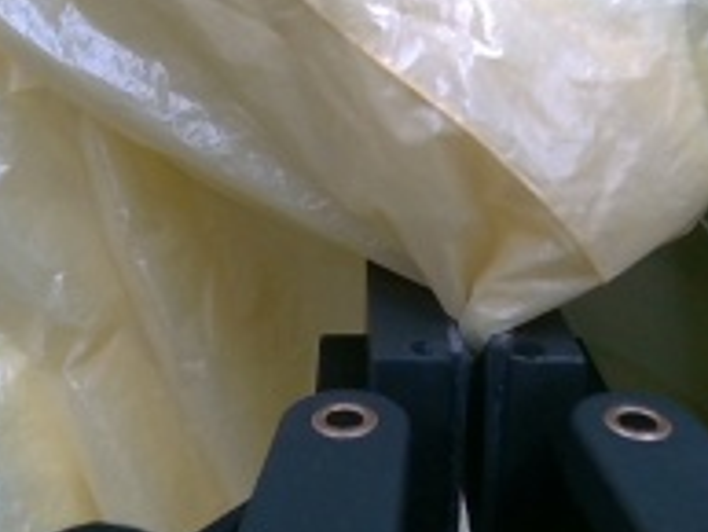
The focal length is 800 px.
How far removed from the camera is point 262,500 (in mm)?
61

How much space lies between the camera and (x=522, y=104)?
85mm

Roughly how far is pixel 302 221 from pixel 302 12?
2.4cm

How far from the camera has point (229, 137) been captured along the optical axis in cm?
9.4

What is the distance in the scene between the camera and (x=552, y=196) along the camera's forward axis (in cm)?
8.4

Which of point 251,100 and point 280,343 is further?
point 280,343

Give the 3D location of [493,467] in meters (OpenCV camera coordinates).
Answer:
(0.014, 0.021, 0.082)

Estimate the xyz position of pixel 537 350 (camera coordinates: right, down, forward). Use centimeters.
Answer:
(1.9, 0.9, 8.2)

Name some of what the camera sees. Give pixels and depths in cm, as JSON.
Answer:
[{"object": "bag", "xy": [291, 75], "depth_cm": 8.8}]

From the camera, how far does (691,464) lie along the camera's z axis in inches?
2.60

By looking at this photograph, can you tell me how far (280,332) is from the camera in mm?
127

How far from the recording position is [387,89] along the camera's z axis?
0.083 meters

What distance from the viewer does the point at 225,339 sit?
125 millimetres

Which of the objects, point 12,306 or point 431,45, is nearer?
point 431,45

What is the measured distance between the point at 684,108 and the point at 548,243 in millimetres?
22

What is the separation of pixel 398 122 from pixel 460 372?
0.088 ft

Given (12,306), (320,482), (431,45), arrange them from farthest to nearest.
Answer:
1. (12,306)
2. (431,45)
3. (320,482)
